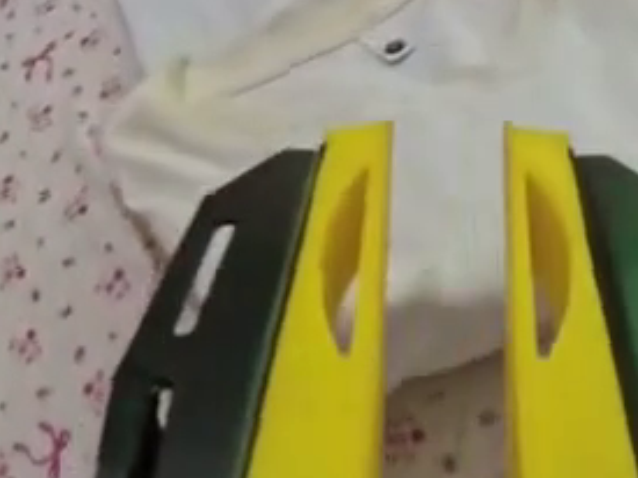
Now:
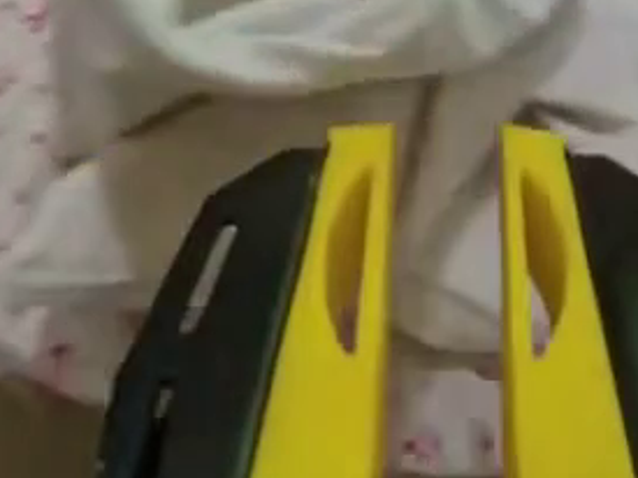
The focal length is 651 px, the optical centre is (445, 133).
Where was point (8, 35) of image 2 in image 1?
out of view
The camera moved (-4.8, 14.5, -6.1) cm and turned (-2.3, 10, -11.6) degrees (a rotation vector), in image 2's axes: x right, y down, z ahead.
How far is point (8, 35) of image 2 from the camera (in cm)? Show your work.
In image 1: out of view, so can't triangulate
Depth: about 25.3 cm
